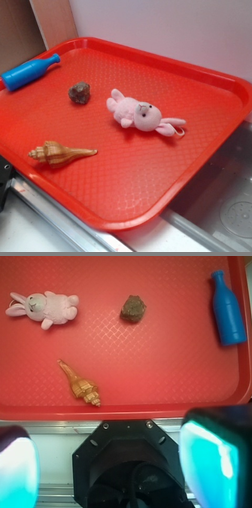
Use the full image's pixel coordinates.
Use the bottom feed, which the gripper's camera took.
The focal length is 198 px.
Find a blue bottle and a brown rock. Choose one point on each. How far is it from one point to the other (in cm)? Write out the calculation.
Blue bottle: pixel (228, 310), depth ≈ 26.9 cm
Brown rock: pixel (133, 309), depth ≈ 26.0 cm
Difference across the image ≈ 13.5 cm
Depth difference = 26.9 − 26.0 = 0.9 cm
Straight-line distance = √(difference across the image² + depth difference²) = √(13.5² + 0.9²) = 13.5 cm
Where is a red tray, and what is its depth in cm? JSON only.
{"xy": [115, 407], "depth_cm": 27.7}
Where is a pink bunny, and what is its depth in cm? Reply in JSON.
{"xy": [43, 308], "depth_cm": 25.5}
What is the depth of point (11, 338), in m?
0.28
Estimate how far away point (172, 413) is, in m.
0.27
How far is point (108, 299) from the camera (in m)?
0.29
